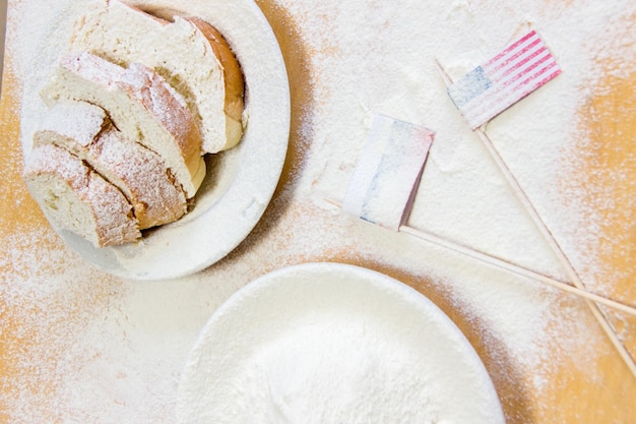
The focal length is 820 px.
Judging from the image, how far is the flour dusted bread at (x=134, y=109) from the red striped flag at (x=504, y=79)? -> 19.9 cm
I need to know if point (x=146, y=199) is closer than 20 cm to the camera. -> no
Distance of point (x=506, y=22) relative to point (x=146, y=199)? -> 21.9 cm
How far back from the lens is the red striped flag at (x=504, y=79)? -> 43.9 cm
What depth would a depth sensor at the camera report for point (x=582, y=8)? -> 43.1 cm
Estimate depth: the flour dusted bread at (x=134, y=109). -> 44.4 cm
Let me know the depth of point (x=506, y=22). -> 44.3 cm
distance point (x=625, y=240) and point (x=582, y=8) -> 12.3 cm
